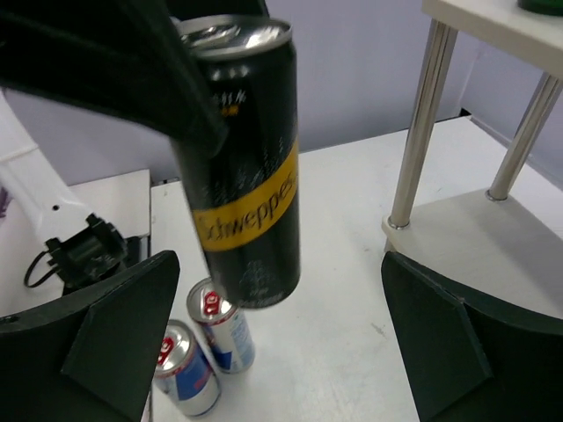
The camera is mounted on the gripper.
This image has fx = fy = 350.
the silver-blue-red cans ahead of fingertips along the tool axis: 1.9 inches
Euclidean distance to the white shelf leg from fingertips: 11.1 inches
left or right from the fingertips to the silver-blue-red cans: left
